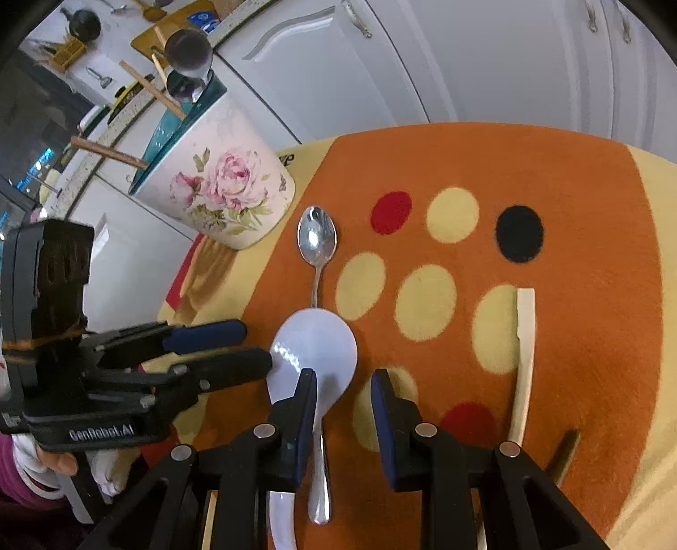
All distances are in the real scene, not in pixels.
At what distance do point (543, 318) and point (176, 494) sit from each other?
0.471ft

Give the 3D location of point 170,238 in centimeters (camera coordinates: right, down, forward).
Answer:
(-41.8, -10.4, 60.0)

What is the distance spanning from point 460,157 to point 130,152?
673mm

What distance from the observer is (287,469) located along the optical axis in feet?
0.201

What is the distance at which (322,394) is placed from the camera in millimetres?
127

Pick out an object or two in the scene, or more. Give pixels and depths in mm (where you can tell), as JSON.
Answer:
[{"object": "dark stick", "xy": [563, 452]}, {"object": "steel spoon", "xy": [317, 241], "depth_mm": 179}, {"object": "pale flat stick", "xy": [525, 358], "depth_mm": 89}, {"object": "white ceramic spoon", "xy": [314, 344], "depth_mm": 137}]

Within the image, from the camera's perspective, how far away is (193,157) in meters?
0.156

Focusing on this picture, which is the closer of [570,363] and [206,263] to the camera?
[570,363]

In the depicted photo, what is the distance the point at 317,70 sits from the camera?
1.809 ft

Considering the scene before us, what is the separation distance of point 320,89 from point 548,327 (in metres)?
0.742

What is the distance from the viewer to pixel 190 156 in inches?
6.04

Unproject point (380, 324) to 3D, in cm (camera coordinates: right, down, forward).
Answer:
(2.1, 2.5, 13.6)

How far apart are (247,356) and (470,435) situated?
0.111 m

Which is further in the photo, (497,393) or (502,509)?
(497,393)

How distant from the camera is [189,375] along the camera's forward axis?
0.106m

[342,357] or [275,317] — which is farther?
[275,317]

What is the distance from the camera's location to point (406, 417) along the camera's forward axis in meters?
0.082

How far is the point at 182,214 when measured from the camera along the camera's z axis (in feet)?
0.614
